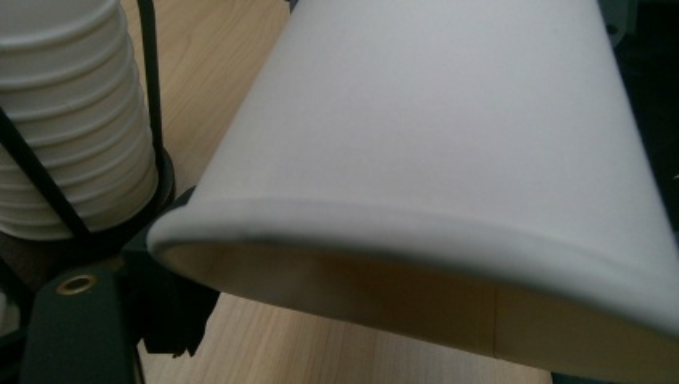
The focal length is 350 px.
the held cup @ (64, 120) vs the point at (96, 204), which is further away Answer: point at (96, 204)
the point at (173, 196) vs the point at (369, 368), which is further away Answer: point at (173, 196)
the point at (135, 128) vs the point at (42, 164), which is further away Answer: point at (135, 128)
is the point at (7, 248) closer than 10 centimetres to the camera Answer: no
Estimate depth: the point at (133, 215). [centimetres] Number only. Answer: 20.1
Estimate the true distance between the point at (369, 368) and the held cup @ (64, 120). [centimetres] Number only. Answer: 18.8
